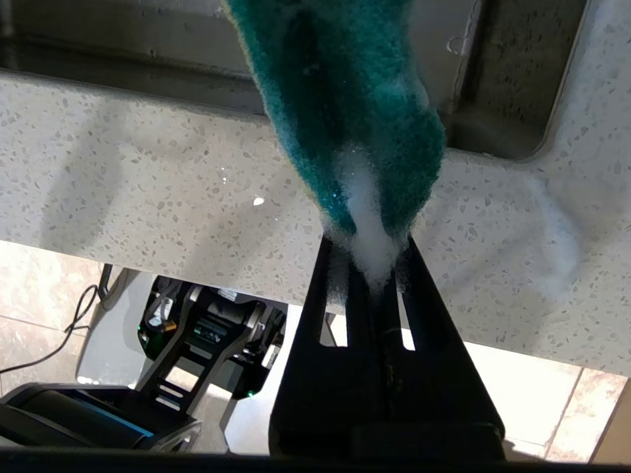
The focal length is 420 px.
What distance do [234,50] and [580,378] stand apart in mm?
1218

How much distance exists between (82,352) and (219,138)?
1094mm

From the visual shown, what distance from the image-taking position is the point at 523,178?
210 millimetres

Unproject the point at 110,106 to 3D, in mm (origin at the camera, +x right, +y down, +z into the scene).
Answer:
(-112, -71, 232)

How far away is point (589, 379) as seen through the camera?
113.1cm

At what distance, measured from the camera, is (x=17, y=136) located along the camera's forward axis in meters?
0.247

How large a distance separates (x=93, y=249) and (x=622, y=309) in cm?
30.6

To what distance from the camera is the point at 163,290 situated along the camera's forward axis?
1040 millimetres

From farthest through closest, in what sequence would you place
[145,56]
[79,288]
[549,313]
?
[79,288], [145,56], [549,313]

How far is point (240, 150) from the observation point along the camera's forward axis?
0.752 feet

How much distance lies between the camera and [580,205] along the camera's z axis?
0.209m

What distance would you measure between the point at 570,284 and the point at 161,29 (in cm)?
42.3

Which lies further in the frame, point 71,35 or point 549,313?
point 71,35

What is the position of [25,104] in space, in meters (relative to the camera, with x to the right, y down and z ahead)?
(-0.163, -0.074, 0.240)

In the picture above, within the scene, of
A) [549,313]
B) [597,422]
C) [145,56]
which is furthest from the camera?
[597,422]

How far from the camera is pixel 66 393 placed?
1.830 ft

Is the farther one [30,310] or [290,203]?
[30,310]

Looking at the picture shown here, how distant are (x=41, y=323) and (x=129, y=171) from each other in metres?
1.480

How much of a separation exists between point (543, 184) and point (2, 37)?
53.6 cm

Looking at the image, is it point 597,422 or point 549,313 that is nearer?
point 549,313

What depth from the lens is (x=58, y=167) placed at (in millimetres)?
249

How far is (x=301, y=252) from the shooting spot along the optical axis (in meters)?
0.243

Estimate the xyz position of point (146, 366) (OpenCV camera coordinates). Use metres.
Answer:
(-0.423, 0.327, 1.065)
